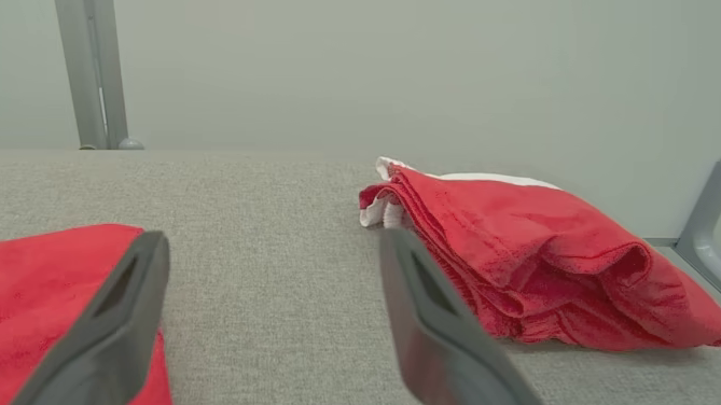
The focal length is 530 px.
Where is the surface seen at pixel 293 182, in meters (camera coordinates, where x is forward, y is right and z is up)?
(0.401, -0.051, 0.015)

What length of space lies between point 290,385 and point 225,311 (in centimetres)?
5.5

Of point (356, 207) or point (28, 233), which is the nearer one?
point (28, 233)

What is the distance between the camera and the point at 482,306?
0.286 meters

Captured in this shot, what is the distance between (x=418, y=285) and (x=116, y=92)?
66.3 cm

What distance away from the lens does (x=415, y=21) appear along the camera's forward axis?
70.2 cm

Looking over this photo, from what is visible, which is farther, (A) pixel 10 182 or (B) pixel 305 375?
(A) pixel 10 182

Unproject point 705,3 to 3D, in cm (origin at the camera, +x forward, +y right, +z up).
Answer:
(79.9, 45.6, 26.7)

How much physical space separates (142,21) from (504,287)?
21.55 inches

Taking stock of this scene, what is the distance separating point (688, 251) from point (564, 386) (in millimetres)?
893

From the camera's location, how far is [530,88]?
31.56 inches

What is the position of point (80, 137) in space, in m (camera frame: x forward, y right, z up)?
(0.669, -0.381, 0.090)

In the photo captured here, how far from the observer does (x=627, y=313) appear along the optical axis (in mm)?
289

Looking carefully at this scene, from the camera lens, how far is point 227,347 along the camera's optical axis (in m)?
0.253

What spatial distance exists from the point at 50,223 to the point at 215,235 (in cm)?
10.8

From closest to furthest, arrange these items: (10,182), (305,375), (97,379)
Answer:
(97,379)
(305,375)
(10,182)

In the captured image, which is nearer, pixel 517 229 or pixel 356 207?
pixel 517 229

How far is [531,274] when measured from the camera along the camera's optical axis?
284 millimetres

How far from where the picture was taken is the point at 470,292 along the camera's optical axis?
0.297m

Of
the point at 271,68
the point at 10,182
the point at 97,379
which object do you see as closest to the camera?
the point at 97,379

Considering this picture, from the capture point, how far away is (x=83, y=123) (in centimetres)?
66.0

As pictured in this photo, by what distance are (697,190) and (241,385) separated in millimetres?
985

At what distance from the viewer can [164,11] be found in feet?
2.024
